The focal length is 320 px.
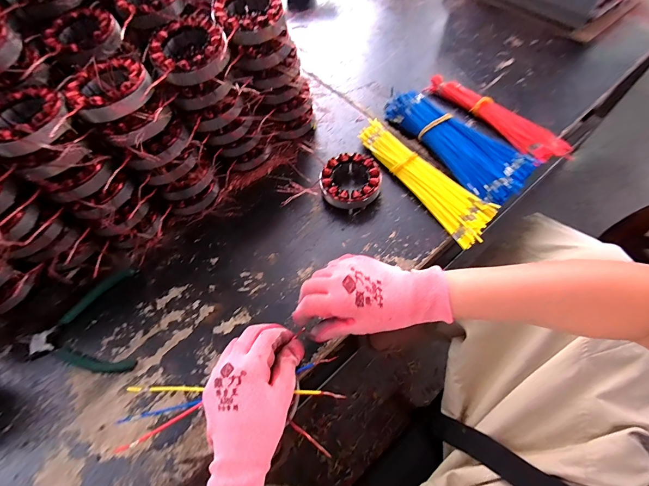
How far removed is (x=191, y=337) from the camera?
38.5 cm

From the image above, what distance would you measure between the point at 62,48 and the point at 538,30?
32.33 inches

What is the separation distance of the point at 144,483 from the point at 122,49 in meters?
0.469

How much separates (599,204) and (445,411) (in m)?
0.984

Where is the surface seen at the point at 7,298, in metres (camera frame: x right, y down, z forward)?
(-0.399, 0.070, 0.398)

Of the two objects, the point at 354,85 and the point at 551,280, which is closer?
the point at 551,280

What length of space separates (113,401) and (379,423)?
2.118 ft

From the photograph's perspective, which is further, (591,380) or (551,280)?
(591,380)

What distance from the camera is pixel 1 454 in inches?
13.11

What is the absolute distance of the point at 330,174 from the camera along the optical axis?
46.0 cm

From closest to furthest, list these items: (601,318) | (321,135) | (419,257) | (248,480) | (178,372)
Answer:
1. (248,480)
2. (601,318)
3. (178,372)
4. (419,257)
5. (321,135)

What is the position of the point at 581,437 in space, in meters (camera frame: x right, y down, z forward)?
(0.302, 0.230, 0.371)

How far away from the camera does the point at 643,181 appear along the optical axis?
107.2 cm

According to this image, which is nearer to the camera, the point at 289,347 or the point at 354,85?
the point at 289,347

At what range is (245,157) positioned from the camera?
19.35 inches

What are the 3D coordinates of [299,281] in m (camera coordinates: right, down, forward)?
(-0.032, 0.051, 0.411)

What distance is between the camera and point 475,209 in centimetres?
43.4

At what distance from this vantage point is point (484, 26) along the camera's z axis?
0.641m

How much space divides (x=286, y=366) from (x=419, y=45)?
0.657 m

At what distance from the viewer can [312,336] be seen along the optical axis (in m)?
0.333

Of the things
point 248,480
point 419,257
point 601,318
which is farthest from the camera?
point 419,257

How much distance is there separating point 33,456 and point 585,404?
61.5 cm

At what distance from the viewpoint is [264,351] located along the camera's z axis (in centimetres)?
29.2
